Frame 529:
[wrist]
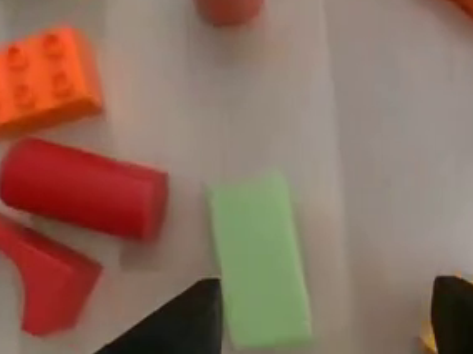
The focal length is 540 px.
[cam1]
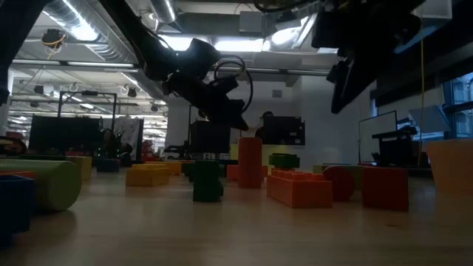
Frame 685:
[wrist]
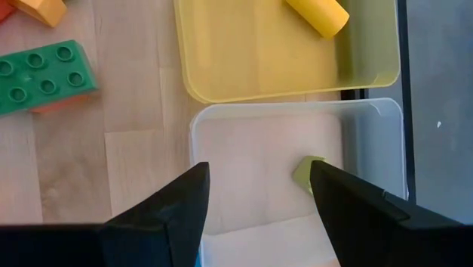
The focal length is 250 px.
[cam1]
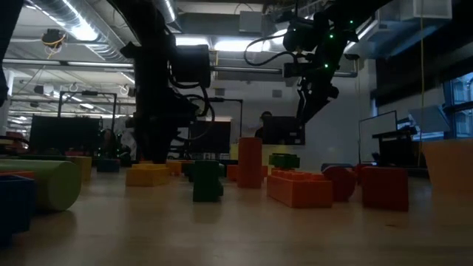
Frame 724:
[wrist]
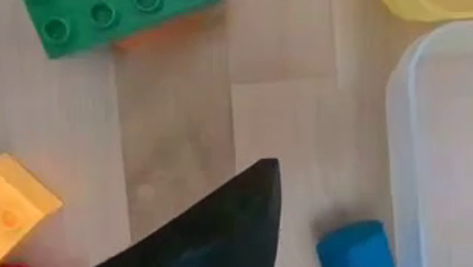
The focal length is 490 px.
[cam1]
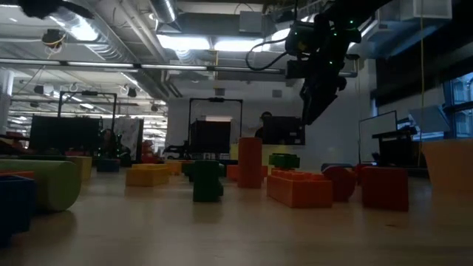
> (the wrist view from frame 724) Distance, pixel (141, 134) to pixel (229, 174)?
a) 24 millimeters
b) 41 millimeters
b
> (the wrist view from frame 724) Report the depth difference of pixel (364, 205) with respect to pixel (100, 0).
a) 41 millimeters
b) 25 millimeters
a
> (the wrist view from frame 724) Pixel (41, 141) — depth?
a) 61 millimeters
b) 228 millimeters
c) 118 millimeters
b
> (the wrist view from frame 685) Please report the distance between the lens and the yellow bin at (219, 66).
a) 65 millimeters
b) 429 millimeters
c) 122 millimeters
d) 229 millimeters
d
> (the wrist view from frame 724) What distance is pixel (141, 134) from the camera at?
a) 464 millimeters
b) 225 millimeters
b
